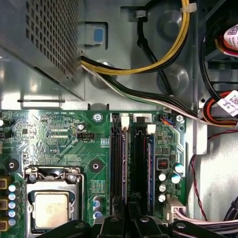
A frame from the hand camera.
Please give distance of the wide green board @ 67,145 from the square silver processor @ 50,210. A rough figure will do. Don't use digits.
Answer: Fifty-eight millimetres
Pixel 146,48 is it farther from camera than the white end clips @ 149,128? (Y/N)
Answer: Y
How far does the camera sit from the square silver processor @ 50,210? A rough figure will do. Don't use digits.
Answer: One hundred seventy-eight millimetres
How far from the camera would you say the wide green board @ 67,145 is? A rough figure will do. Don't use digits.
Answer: One hundred eighty-five millimetres
